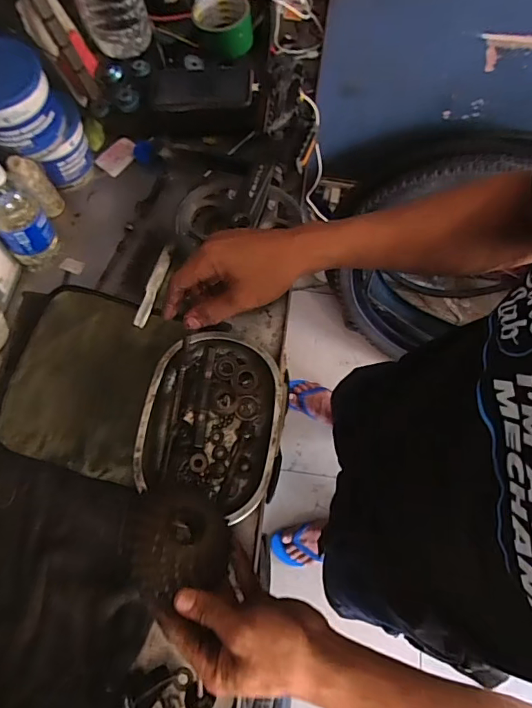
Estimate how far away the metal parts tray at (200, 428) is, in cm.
54.5
